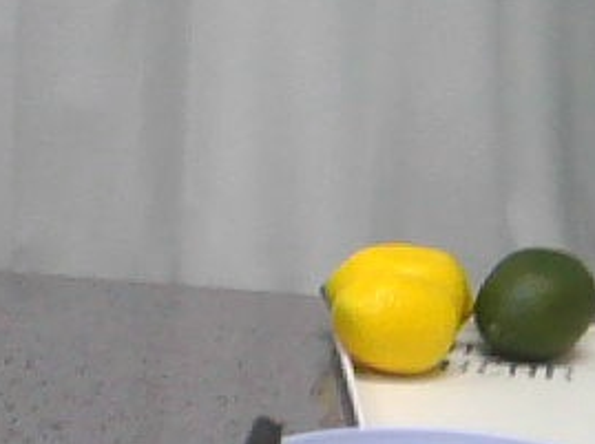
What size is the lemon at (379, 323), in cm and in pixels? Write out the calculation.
Actual span ≈ 7.3 cm
Opposite edges: (332, 323), (461, 323)
Span in pixels = 461 - 332 = 129 px
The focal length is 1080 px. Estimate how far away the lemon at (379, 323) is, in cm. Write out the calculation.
Depth = focal length * actual span / span in pixels = 1080 * 7.3 / 129 = 61.1 cm
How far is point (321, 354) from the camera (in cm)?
65.5
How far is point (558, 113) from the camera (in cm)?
76.4
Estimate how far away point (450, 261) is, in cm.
65.4
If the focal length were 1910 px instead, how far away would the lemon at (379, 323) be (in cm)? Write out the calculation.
Depth = focal length * actual span / span in pixels = 1910 * 7.3 / 129 = 108.1 cm
